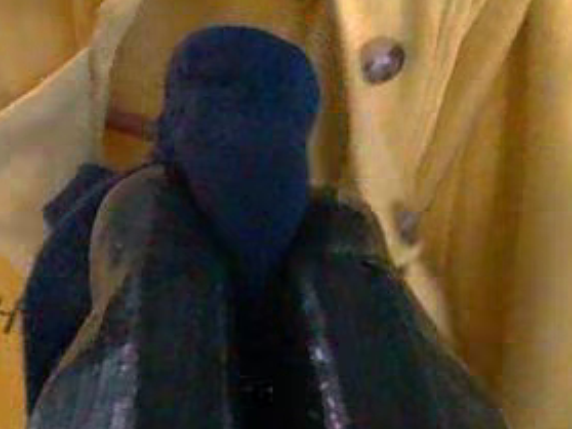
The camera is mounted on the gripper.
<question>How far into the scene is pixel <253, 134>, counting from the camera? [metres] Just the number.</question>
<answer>0.080</answer>
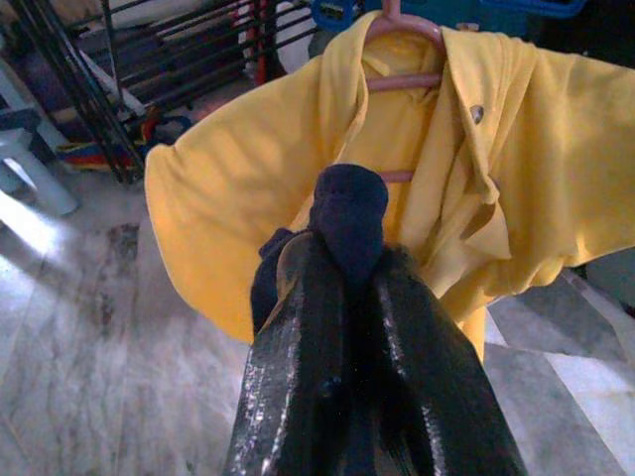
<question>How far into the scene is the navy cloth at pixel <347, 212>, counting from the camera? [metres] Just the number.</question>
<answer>0.083</answer>
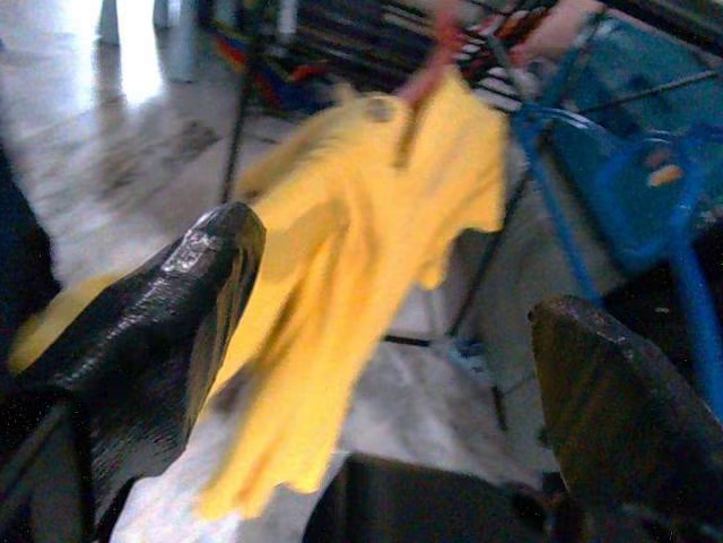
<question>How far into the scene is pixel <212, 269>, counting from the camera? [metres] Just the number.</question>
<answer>0.070</answer>
